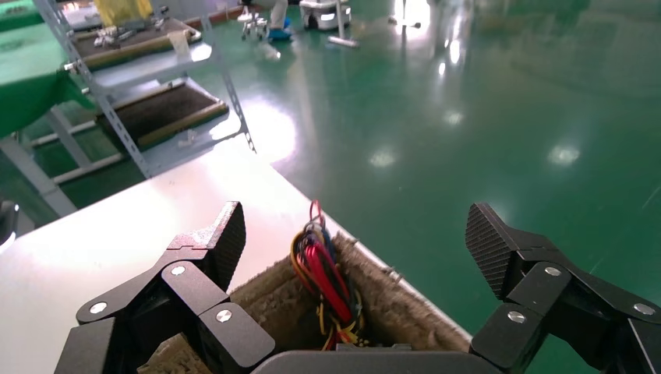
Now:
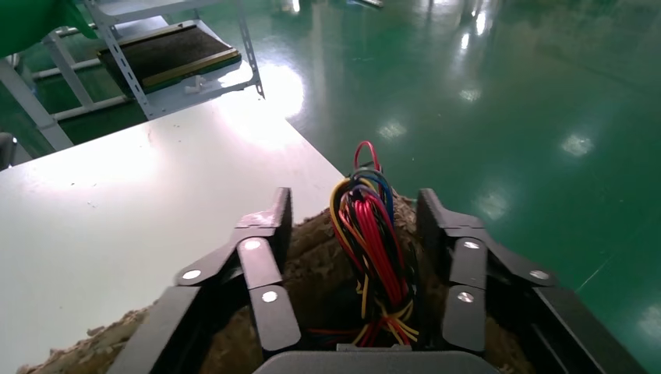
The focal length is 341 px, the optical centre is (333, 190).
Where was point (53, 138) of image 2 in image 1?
[55, 203]
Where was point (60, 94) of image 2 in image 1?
[58, 157]
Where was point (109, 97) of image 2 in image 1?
[106, 156]
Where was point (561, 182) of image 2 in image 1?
[547, 195]
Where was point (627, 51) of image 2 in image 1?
[592, 65]
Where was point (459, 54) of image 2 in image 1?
[437, 82]
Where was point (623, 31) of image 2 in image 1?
[585, 47]
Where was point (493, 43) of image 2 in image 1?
[468, 69]
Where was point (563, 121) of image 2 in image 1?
[542, 136]
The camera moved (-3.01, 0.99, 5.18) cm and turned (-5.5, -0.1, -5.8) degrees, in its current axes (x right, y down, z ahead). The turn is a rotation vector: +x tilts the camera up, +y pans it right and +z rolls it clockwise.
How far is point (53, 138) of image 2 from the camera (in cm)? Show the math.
Same point in image 1: (55, 203)
Lens distortion: small
Corrected for the turn = (55, 203) rotated by (5.5, 0.1, 5.8) degrees = (56, 142)
Disparity in y = 142 − 138 = 4 px, too small to triangulate
Depth ≈ 122.1 cm
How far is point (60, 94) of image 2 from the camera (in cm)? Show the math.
Same point in image 1: (58, 157)
Lens distortion: small
Corrected for the turn = (58, 157) rotated by (5.5, 0.1, 5.8) degrees = (61, 95)
Disparity in x = 61 − 60 = 1 px, too small to triangulate
Depth ≈ 228.0 cm
